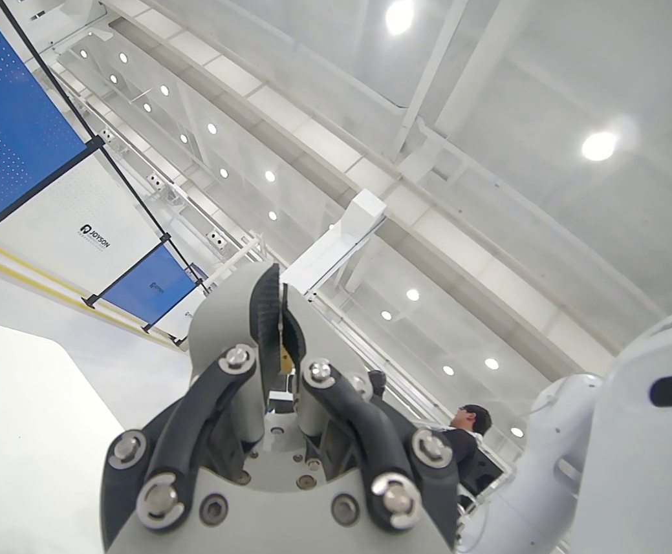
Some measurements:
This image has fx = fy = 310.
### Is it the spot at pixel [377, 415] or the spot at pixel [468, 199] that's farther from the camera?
spot at pixel [468, 199]

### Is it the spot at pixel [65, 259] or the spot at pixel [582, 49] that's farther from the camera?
spot at pixel [582, 49]

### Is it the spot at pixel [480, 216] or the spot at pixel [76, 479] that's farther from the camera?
spot at pixel [480, 216]

